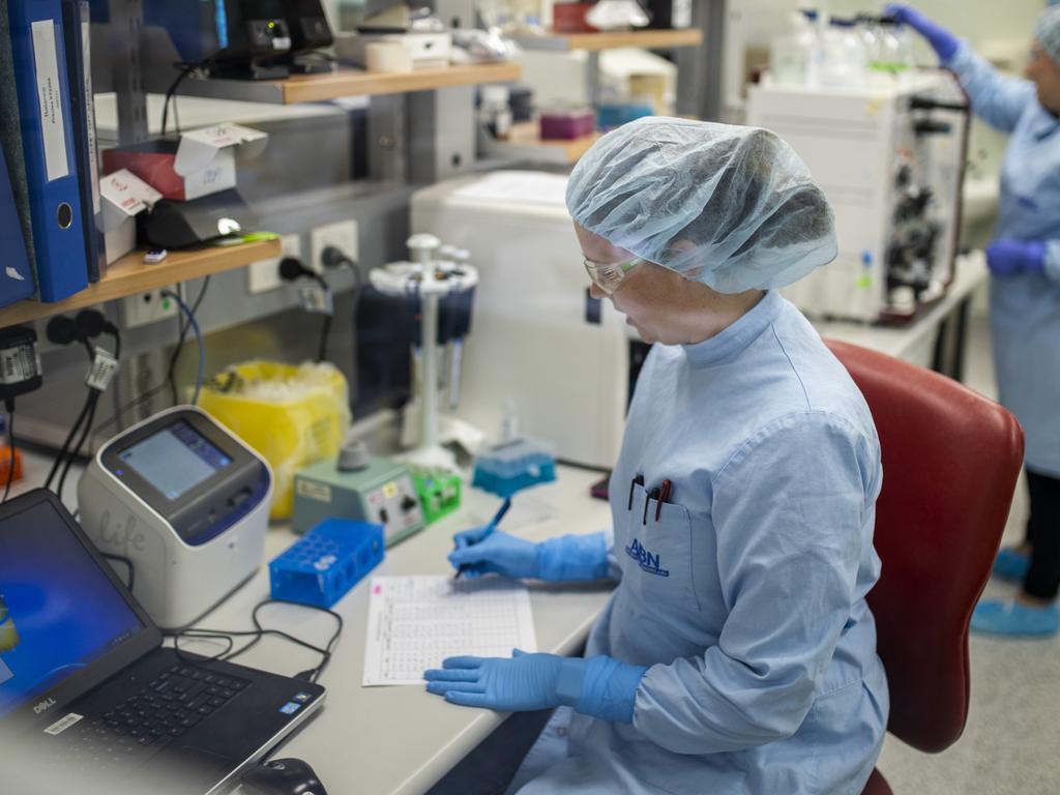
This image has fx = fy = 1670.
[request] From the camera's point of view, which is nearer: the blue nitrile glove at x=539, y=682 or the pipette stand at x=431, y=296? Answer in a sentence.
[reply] It looks like the blue nitrile glove is nearer.
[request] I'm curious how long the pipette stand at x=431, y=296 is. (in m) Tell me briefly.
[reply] Roughly 0.33 m.
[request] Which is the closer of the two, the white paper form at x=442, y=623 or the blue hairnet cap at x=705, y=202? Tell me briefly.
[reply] The blue hairnet cap.
